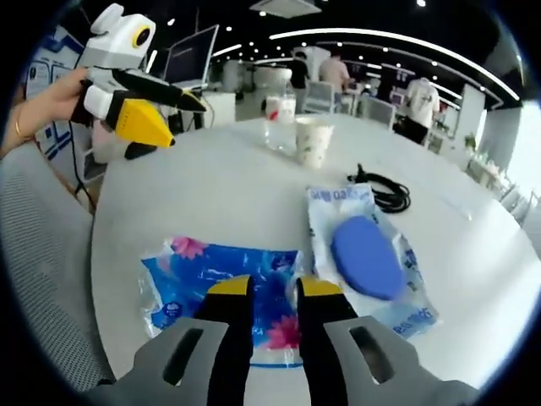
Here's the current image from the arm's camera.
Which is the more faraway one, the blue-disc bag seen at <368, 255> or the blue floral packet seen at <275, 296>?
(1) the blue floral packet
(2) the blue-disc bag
(2)
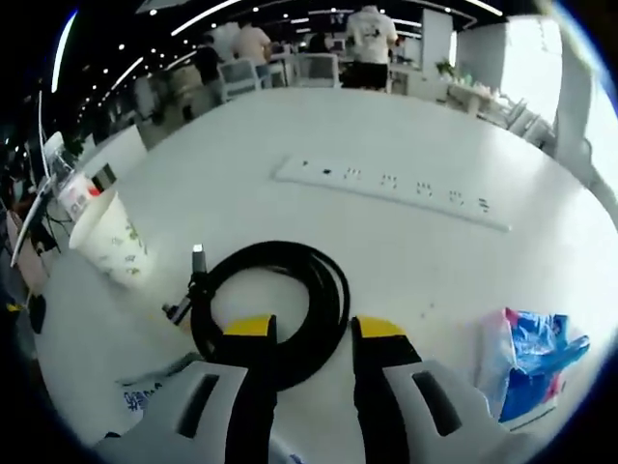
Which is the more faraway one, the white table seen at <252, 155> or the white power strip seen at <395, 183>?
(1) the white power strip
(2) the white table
(2)
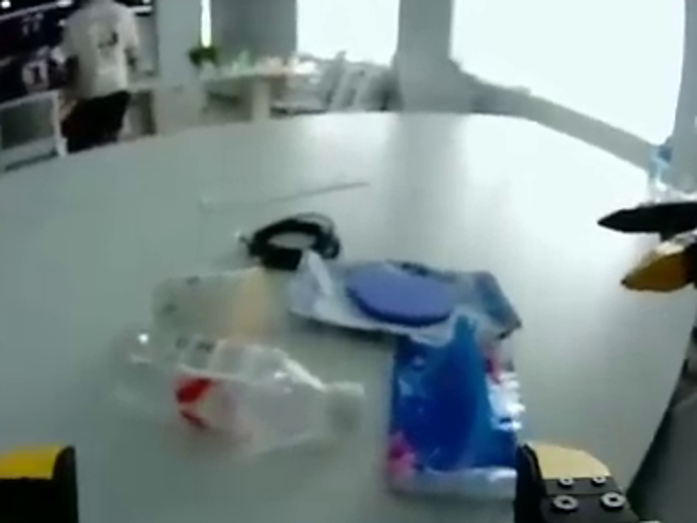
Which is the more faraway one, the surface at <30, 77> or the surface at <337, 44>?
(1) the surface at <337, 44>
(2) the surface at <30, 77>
(1)
